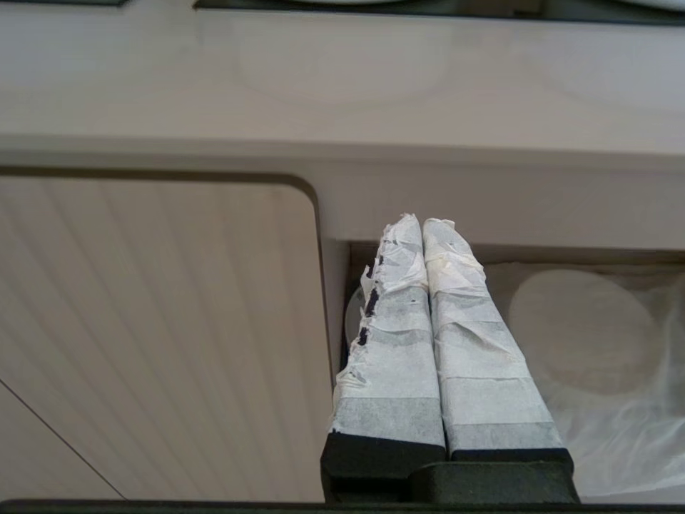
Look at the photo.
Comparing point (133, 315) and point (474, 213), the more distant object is point (133, 315).
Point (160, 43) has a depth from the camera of 44.9 centimetres.
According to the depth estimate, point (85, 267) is 42.0 centimetres from the camera.
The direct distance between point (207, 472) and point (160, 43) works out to 59.7 centimetres.
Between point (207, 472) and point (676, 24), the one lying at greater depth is point (207, 472).
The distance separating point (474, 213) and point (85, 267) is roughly 33.1 centimetres.
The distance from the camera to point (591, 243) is 37.2 centimetres.
